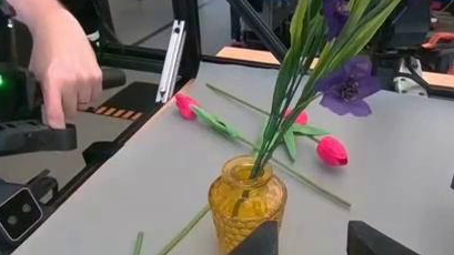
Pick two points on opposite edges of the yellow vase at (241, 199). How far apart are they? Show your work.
True span ≈ 7.0 cm
Opposite edges: (212, 214), (281, 180)
Span in the image = √((281 − 212)² + (214 − 180)²) = 77 px
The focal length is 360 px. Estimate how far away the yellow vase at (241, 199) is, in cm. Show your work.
Distance = focal length × true span / span in the image = 360 × 7.0 / 77 = 32.7 cm
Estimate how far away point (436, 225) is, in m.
0.412
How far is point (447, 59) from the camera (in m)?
1.656
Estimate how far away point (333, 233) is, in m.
0.395
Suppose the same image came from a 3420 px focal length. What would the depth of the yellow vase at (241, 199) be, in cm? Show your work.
Distance = focal length × true span / span in the image = 3420 × 7.0 / 77 = 310.9 cm
